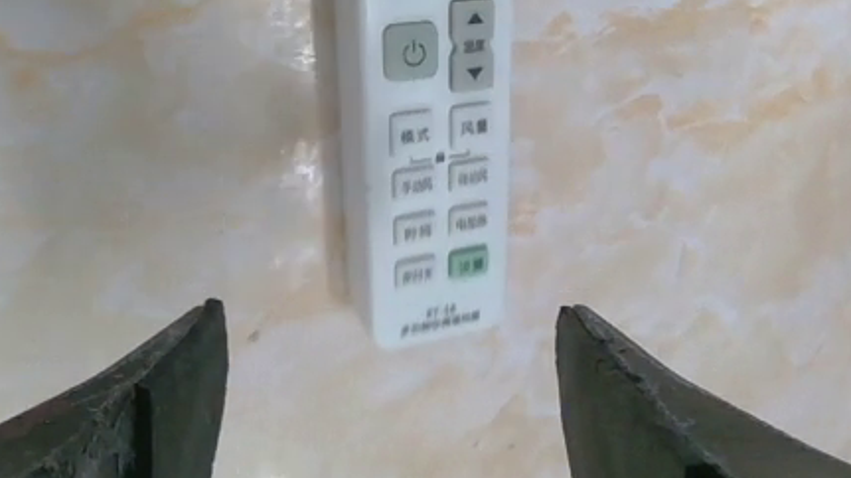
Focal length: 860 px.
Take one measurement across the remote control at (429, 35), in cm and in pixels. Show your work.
True size ≈ 3.7 cm
Endpoints: (338, 35), (510, 35)
Size in pixels = 510 − 338 = 172 px
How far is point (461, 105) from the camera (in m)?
0.190
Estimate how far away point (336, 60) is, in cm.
19.5
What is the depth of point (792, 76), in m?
0.248
